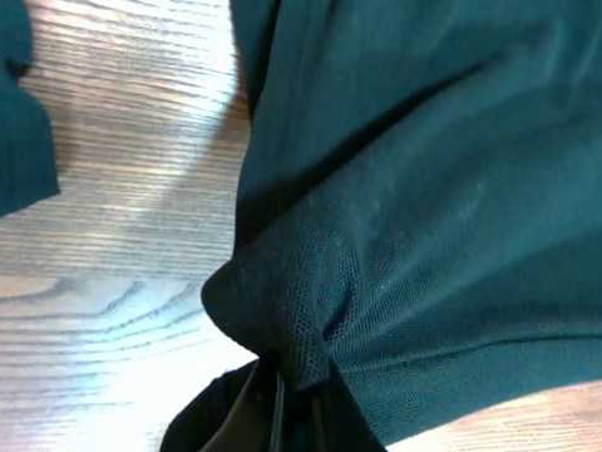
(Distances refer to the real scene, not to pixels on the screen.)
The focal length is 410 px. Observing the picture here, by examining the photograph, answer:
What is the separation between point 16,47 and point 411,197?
0.203 metres

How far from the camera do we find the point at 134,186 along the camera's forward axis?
218 mm

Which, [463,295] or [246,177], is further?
[463,295]

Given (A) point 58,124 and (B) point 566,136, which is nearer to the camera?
(A) point 58,124

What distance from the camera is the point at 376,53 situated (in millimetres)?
220

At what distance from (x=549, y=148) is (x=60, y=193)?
28.6cm

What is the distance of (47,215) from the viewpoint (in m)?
0.211

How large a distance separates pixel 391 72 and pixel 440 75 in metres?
0.031

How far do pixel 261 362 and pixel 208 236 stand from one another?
15.7 cm

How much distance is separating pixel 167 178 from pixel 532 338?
0.245 metres

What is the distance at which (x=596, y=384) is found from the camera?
1.126 ft

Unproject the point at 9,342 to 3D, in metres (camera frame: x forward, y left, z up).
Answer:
(0.223, 0.162, -0.064)

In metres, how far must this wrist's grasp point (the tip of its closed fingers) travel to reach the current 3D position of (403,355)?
0.153

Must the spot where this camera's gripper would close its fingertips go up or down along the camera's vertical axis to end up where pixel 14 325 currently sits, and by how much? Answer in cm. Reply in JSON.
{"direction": "down", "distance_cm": 2.1}

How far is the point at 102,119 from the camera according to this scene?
0.206 metres

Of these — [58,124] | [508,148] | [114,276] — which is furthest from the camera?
[508,148]

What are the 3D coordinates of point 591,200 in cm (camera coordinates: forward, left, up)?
(26.8, -19.2, 1.7)

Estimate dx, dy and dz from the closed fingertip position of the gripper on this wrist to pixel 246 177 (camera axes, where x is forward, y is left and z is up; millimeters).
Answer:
(123, 28, 60)

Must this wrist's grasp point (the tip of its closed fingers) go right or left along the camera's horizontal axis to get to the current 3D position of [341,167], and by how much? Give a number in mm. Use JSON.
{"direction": "right", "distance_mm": 23}

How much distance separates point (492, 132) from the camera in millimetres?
245

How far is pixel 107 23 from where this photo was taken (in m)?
0.195

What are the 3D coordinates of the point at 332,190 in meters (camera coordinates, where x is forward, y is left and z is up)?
(0.213, -0.017, 0.019)

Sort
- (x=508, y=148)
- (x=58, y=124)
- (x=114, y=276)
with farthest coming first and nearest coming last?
(x=508, y=148) > (x=114, y=276) > (x=58, y=124)

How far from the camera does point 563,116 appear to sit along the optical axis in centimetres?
25.5

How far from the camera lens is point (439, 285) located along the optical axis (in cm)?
23.7

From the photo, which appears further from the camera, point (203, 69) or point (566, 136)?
point (566, 136)

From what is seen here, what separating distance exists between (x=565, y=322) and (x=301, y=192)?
19.4 cm
